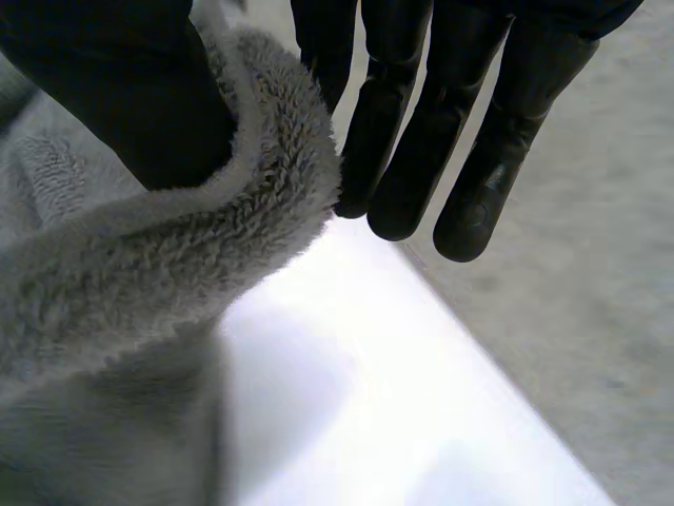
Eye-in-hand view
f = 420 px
<question>How far off is the point at (x=348, y=463) from whoever took this picture, in cm?</question>
<answer>29.8 cm</answer>
<question>How far off is the point at (x=453, y=432) from whoever took this picture, in cm?</question>
<answer>41.1 cm</answer>
<question>How far off is the point at (x=257, y=347) from whoever took this picture, in cm?</question>
<answer>32.1 cm</answer>
<question>How far off is the point at (x=597, y=231) from whoever took this picture, in cm?</question>
<answer>53.2 cm</answer>
<question>How far off is the point at (x=586, y=158) from whoever took this picture, in cm?</question>
<answer>53.4 cm</answer>
<question>How far off is the point at (x=603, y=423) from whoever took this picture, in cm?</question>
<answer>54.4 cm</answer>
<question>What is the depth value of the point at (x=578, y=482), in cm?</question>
<answer>51.7 cm</answer>
<question>How far is the point at (x=586, y=158) away from the point at (x=578, y=482), in cm?</question>
<answer>41.1 cm</answer>
